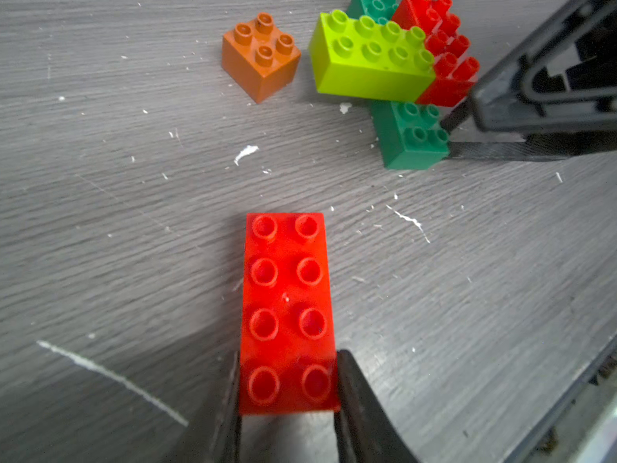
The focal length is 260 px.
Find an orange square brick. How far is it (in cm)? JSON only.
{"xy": [260, 51], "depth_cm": 13.8}
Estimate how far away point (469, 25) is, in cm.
25.2
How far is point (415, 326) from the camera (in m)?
0.13
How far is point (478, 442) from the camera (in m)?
0.12
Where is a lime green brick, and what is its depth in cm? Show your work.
Pixel: (372, 61)
Endpoints: (309, 48), (432, 64)
Size in the image = sqrt((432 - 309)**2 + (64 - 48)**2) = 124 px
Real size ~ 6.6 cm
Depth = focal length * real size / size in the image = 260 * 6.6 / 124 = 13.8 cm
